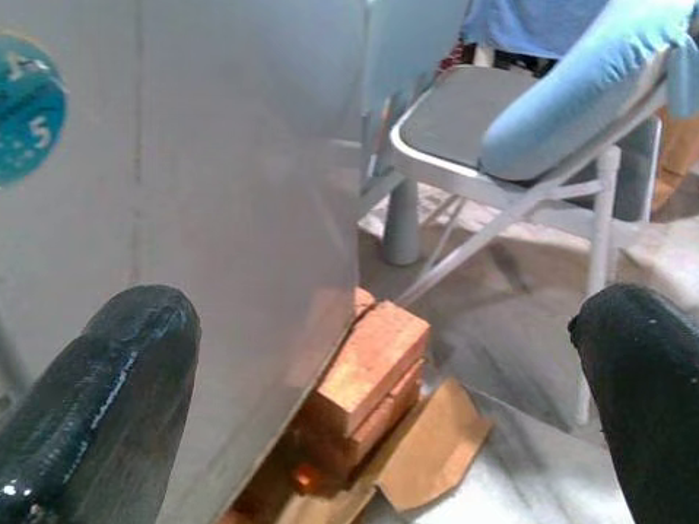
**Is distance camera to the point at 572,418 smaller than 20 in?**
no

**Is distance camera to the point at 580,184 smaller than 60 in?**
yes

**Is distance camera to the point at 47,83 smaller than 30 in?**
yes

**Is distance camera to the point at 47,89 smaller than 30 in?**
yes

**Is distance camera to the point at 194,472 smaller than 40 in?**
yes

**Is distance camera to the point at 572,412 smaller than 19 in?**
no

